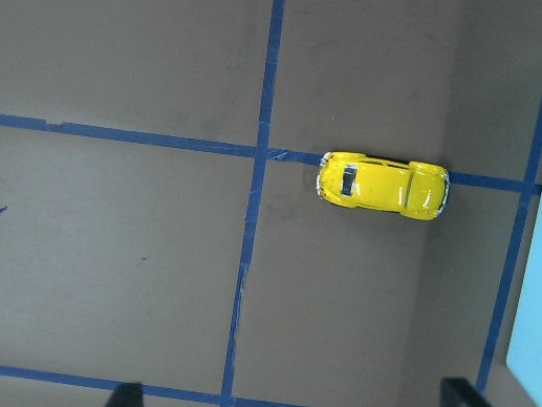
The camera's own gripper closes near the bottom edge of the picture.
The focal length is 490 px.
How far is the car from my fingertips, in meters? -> 0.272 m.
